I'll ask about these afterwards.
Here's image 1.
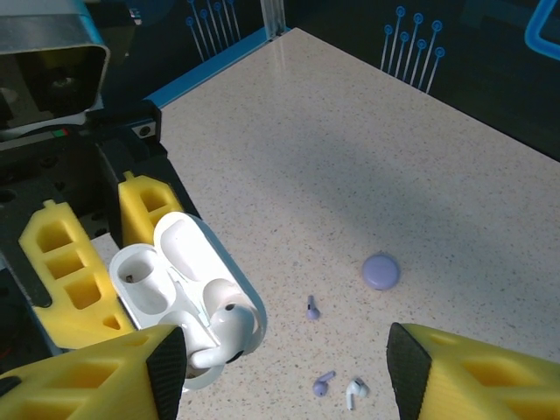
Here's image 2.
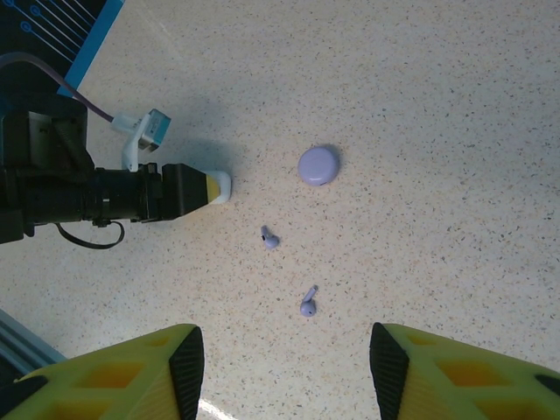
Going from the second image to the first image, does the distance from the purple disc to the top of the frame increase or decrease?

increase

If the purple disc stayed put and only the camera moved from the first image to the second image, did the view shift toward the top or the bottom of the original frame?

the bottom

